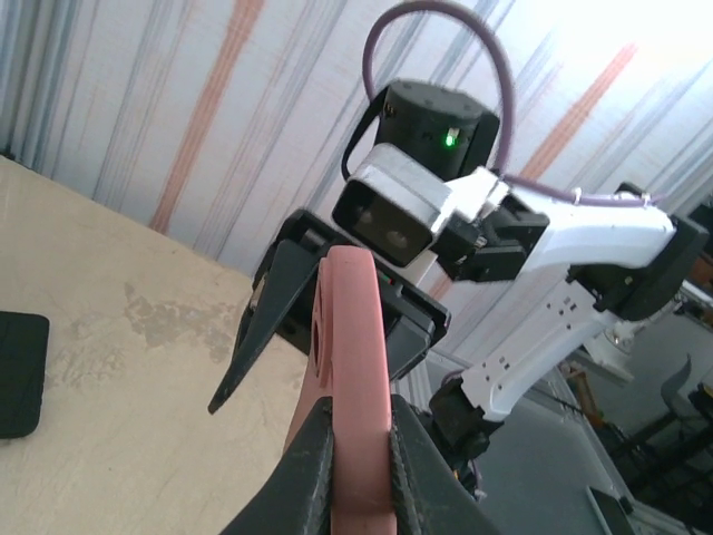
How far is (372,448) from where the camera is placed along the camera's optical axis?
7.8 cm

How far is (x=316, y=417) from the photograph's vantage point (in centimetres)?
8.3

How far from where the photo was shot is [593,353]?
4.199ft

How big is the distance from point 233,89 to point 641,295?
62.5cm

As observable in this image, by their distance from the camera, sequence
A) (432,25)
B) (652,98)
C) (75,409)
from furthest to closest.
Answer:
(652,98) → (432,25) → (75,409)

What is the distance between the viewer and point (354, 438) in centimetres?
7.8

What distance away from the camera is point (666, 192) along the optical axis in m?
0.766

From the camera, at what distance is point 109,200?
2.532ft

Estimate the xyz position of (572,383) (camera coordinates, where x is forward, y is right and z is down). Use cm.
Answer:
(228.5, 116.7, 63.2)

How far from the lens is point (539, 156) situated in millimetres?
738

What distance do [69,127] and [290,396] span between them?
570 millimetres

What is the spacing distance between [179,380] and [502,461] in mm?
548

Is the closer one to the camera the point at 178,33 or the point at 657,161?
the point at 178,33

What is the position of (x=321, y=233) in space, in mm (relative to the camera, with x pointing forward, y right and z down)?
(228, -16, -16)

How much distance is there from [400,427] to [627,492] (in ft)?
3.428

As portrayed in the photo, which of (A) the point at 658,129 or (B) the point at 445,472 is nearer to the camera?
(B) the point at 445,472

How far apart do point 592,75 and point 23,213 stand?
0.871m

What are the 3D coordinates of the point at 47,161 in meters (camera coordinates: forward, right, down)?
(0.735, -0.522, -0.177)

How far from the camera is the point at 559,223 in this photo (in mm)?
343

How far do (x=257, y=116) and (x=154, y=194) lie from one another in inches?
9.34

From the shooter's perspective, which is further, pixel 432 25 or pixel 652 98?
pixel 652 98

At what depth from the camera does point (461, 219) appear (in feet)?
0.597

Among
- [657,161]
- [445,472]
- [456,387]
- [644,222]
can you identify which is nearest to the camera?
[445,472]
